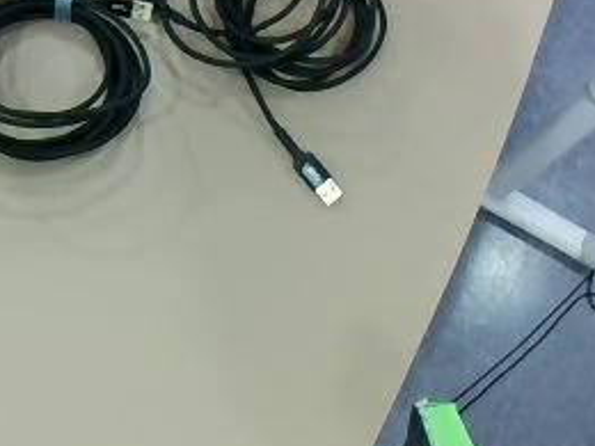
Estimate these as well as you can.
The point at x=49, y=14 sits 50.6 cm from the camera.
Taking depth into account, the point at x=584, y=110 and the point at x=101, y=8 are 84.4 cm apart.
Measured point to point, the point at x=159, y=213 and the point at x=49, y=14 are 15.1 cm apart.
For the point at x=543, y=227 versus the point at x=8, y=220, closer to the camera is the point at x=8, y=220.
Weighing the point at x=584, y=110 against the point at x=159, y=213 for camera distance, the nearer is the point at x=159, y=213.
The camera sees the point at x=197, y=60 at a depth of 52.5 cm.
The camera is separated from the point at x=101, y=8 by 50.4 cm.
